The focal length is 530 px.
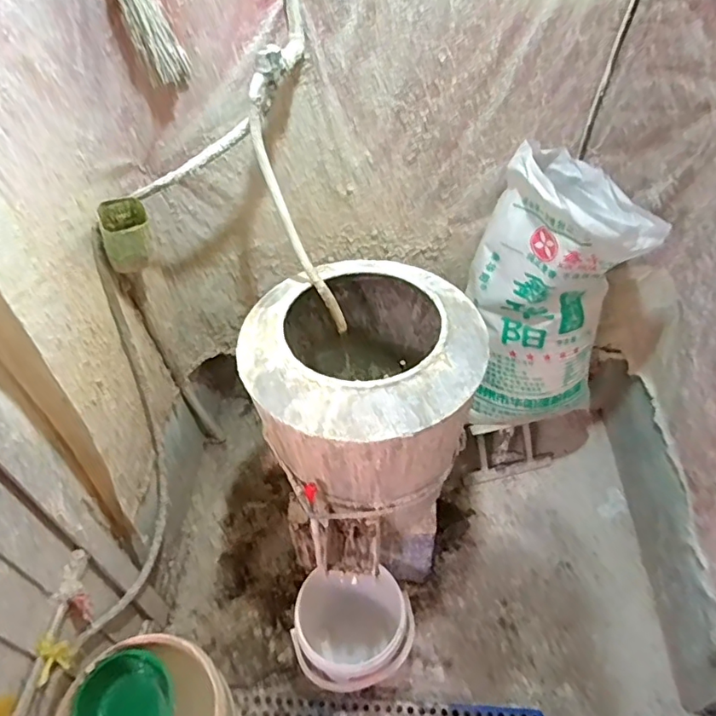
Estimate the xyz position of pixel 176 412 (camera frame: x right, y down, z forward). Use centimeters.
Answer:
(-55.8, 16.9, 164.1)

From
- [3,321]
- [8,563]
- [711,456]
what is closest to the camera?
[3,321]

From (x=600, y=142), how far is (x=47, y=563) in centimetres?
147.6

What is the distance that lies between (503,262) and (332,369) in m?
0.500

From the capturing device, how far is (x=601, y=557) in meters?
1.645

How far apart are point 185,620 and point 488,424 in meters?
1.047

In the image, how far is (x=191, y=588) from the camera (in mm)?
1602

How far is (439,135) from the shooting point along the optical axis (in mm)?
1254

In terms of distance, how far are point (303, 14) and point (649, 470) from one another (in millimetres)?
1497

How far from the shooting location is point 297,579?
160.9 cm

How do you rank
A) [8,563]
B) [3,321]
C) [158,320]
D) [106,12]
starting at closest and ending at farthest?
[3,321] < [8,563] < [106,12] < [158,320]

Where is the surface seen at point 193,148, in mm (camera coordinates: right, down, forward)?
(-400, -510, 1304)

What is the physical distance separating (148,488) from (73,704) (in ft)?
1.677

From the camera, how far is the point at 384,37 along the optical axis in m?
1.109

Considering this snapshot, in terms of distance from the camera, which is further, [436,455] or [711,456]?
[711,456]

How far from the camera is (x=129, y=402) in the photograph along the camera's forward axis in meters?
1.342

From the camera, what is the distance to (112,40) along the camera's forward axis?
114.7 cm

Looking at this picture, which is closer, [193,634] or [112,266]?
[112,266]

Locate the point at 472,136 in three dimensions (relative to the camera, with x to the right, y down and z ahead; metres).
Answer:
(0.268, -0.518, 1.252)

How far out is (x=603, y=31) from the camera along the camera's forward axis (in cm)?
107.0

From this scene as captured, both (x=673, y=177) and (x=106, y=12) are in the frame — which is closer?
(x=106, y=12)

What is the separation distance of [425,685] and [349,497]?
2.220ft

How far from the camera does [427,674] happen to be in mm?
1423
